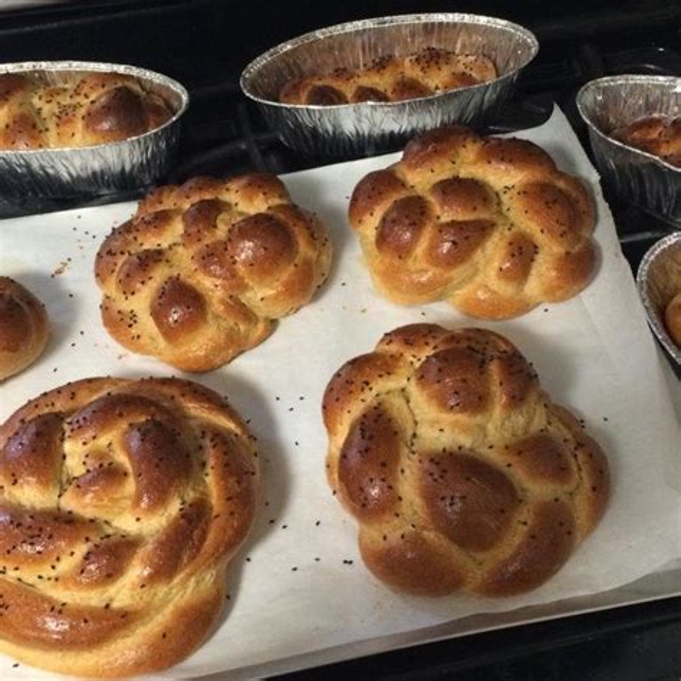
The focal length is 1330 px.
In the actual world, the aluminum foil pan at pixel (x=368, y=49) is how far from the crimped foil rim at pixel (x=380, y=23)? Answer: 2.2 centimetres
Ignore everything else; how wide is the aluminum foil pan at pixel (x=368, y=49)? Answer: 9.1 centimetres
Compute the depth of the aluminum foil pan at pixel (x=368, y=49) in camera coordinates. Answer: 97.9 centimetres
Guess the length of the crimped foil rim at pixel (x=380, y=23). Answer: 21.0 centimetres
